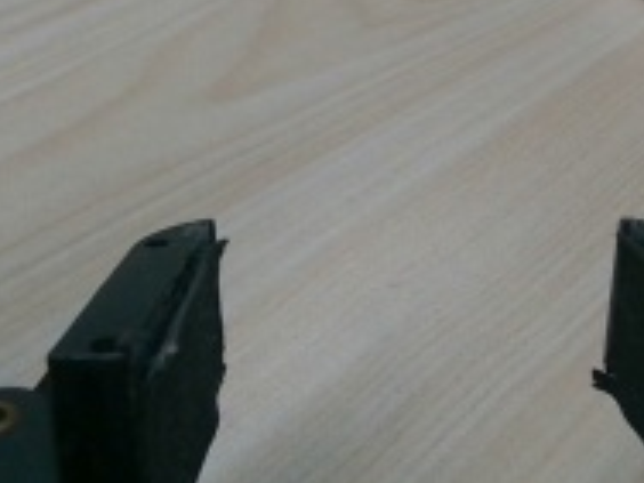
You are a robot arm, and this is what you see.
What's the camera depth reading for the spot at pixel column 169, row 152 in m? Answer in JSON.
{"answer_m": 0.184}

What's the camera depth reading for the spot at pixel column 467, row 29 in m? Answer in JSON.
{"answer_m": 0.233}

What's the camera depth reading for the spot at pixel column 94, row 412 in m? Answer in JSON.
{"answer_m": 0.069}

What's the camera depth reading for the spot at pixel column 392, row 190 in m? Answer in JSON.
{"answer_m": 0.189}

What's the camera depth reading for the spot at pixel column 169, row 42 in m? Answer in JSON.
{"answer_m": 0.207}

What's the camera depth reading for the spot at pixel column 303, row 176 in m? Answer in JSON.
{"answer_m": 0.186}

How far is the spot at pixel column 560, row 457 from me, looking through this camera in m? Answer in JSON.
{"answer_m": 0.152}

